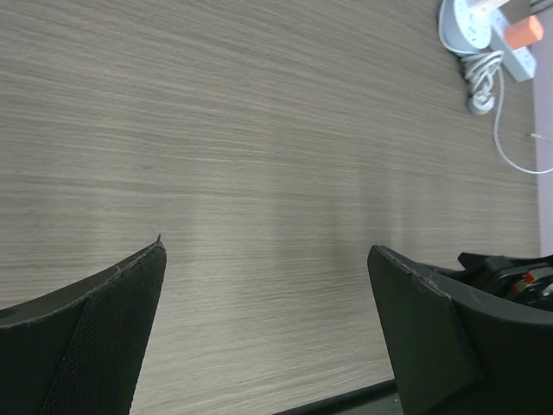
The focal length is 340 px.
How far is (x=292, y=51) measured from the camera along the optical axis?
0.394 meters

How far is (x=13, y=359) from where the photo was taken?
62 millimetres

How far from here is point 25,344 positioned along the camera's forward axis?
6.4 centimetres

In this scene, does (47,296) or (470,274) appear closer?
(47,296)

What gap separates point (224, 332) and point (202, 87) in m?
0.242

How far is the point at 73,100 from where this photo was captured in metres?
0.277

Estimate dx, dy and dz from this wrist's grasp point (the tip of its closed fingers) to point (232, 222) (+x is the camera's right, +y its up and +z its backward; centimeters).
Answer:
(-4.2, 0.5, -19.3)

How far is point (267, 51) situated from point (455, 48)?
1.167 feet

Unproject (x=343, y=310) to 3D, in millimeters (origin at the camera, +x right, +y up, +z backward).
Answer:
(80, -122, -409)

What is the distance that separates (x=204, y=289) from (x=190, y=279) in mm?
17

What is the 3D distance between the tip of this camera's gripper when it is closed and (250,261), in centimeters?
20.5

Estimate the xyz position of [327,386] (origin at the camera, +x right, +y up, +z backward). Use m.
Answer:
(0.058, -0.206, -0.390)

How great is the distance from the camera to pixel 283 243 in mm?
372

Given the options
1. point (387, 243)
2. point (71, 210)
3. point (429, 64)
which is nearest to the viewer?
point (71, 210)

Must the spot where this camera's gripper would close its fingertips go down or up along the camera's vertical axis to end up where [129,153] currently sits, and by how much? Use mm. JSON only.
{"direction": "up", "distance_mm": 67}

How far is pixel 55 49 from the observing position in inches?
10.74

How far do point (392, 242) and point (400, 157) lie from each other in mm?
121

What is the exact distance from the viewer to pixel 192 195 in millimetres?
324

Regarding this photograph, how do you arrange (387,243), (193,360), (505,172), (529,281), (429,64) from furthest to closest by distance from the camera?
(505,172), (429,64), (387,243), (193,360), (529,281)

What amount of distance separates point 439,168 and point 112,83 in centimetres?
45.9

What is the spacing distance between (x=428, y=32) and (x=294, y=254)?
1.395ft

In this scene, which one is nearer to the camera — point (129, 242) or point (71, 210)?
point (71, 210)

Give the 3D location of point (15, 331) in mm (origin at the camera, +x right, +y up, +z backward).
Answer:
(-49, -23, -62)

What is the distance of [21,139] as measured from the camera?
0.258m

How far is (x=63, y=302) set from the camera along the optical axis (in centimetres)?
8.5

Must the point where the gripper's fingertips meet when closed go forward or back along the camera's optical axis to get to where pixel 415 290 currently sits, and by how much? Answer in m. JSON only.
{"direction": "back", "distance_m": 0.044}

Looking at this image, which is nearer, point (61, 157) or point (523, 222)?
point (61, 157)
